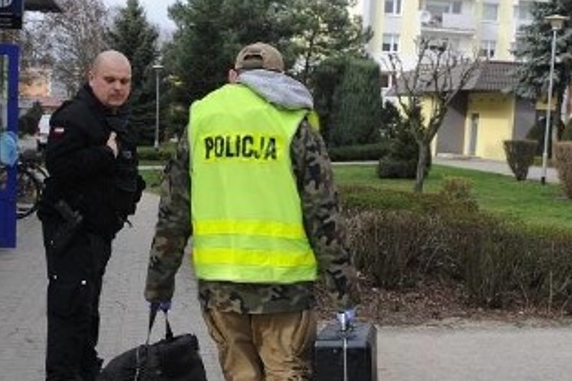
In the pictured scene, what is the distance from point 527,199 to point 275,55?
1978 centimetres

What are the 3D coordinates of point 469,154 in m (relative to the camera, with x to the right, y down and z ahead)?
(9.49, -1.87, 55.57)

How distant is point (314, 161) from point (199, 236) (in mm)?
554

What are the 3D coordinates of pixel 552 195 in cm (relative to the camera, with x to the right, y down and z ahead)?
(611, 13, 2451)

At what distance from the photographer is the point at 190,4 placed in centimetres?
4886

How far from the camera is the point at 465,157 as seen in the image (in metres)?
52.0

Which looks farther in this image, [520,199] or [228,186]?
[520,199]

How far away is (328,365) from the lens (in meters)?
4.07

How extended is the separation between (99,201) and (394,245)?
187 inches

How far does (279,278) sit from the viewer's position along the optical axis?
409 cm

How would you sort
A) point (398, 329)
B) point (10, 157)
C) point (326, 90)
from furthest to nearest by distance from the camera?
point (326, 90) > point (10, 157) > point (398, 329)

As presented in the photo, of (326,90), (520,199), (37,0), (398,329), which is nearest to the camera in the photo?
(398,329)

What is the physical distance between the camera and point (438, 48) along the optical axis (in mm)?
22314

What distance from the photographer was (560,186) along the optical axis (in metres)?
25.9

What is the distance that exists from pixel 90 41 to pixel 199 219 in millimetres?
47986

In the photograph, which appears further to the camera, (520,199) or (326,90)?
(326,90)

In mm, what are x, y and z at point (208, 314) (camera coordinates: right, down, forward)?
(-313, 501, 4263)

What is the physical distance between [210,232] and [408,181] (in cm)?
2577

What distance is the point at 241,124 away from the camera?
407cm

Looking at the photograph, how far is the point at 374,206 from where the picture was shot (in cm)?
1108

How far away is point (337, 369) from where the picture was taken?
13.3 ft

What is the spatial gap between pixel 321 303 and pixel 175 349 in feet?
15.7
